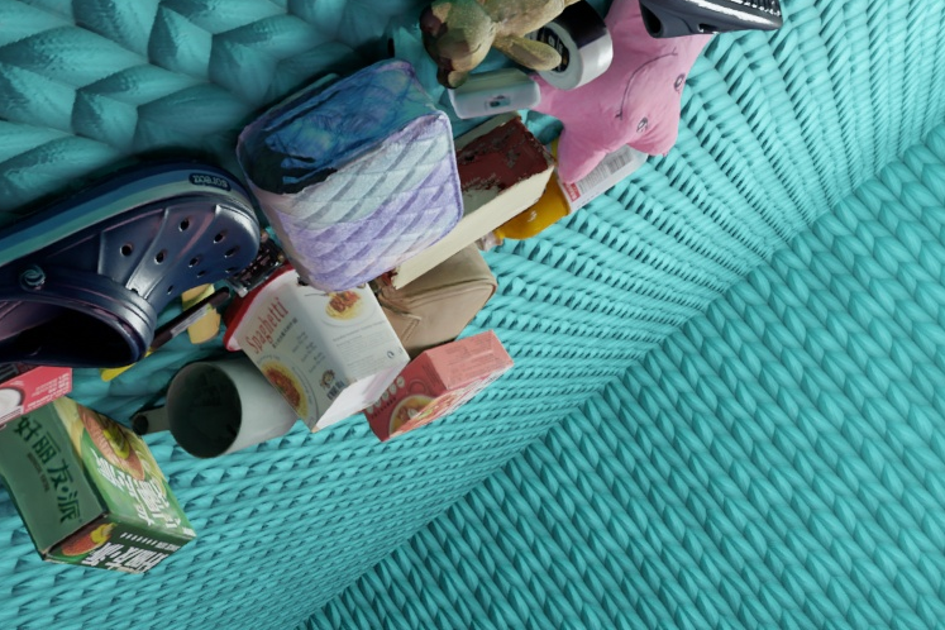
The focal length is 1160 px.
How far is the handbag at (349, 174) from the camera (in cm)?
80.3
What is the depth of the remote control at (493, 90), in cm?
79.9
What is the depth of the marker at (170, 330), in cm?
88.8
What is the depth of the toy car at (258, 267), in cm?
85.0
